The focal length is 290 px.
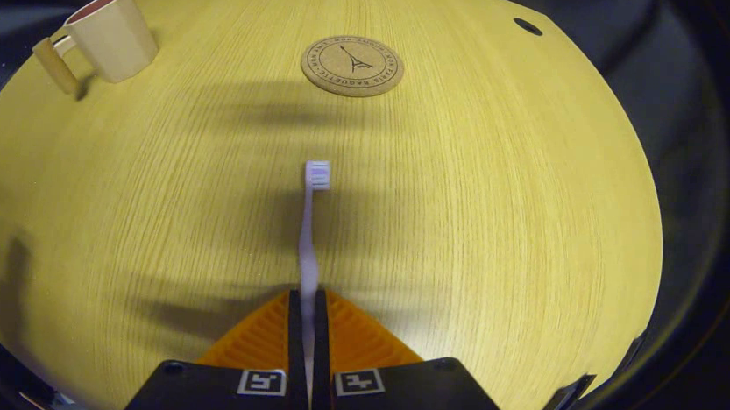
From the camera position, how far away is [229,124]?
0.179 meters

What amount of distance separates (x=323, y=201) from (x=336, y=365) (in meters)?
0.110

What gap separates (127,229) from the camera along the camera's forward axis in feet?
0.455

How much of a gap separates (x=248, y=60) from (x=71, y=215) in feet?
0.726

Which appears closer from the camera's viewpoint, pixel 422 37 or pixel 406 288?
pixel 406 288

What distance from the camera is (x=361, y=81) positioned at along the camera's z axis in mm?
209

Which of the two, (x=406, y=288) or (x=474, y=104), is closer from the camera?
(x=406, y=288)

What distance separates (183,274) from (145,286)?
30 mm

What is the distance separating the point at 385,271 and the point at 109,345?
0.641ft

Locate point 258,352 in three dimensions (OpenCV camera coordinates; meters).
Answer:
(-0.036, 0.065, 0.088)

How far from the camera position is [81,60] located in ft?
0.585

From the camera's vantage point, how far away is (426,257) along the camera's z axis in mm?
168

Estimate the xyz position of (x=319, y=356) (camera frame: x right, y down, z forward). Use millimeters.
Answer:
(-13, 65, 91)

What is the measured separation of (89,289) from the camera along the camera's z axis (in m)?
0.117

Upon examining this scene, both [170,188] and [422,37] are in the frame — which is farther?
[422,37]

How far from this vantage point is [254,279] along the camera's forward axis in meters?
0.146

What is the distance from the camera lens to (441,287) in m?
0.163

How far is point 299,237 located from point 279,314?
2.15 inches

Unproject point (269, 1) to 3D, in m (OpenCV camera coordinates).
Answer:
(-0.103, -0.291, 0.252)

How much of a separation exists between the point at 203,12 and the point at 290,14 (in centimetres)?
12.4

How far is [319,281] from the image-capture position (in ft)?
0.500
